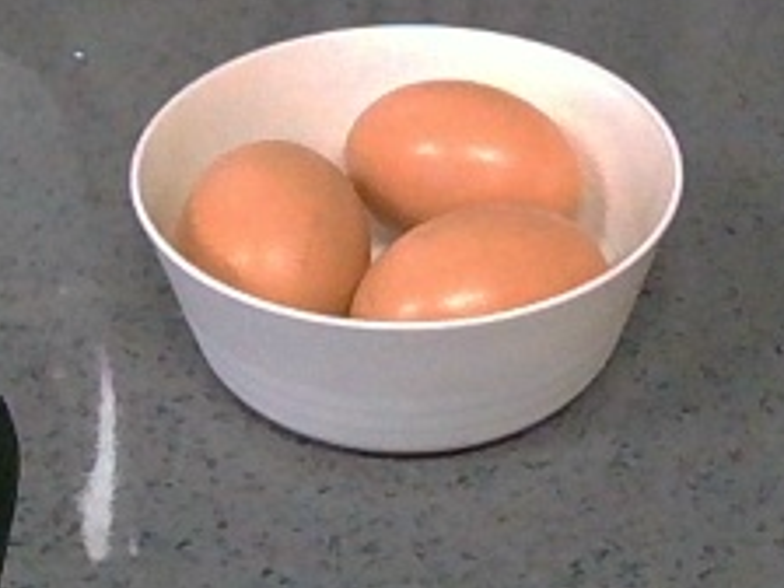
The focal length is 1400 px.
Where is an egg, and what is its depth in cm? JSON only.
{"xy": [271, 218], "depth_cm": 29.4}
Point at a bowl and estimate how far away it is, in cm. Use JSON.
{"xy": [372, 386], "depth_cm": 26.9}
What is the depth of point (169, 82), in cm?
42.7
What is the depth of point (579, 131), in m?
0.335
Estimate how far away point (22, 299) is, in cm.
33.5
